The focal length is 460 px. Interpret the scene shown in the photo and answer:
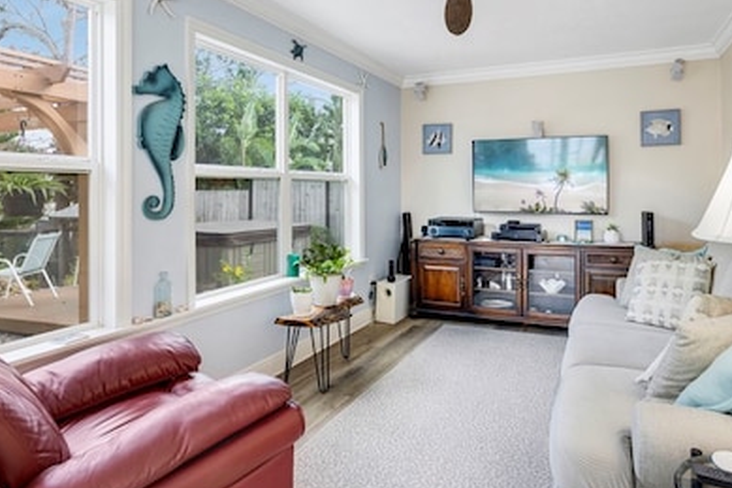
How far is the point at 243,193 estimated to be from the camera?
3.40 m

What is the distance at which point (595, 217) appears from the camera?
421 centimetres

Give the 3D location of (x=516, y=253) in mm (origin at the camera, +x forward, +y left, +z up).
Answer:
(4259, -1435, -68)

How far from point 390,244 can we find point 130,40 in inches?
125

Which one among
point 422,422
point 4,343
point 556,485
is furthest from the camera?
point 422,422

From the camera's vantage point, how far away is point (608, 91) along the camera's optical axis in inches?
159

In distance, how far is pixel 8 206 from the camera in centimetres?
219

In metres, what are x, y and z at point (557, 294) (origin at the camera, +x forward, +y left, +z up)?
(4.19, -1.79, -0.45)

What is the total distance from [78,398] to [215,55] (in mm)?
2110

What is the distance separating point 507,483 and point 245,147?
103 inches

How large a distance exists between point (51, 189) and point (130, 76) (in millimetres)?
654

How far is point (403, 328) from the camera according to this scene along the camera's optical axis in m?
4.45

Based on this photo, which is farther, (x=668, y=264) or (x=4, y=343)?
(x=668, y=264)

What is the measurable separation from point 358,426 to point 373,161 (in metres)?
2.64

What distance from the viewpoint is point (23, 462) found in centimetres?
130

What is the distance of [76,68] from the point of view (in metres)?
2.33

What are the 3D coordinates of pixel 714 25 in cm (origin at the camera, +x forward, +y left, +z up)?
(312, -268, 167)

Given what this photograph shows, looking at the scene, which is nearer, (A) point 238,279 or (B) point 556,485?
(B) point 556,485

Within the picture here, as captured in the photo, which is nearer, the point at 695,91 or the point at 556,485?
the point at 556,485

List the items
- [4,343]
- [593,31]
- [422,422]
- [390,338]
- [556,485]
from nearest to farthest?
[556,485]
[4,343]
[422,422]
[593,31]
[390,338]

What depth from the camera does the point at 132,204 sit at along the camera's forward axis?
2.50 m

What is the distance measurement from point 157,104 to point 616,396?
2.60 m

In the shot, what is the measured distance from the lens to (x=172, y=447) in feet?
4.40
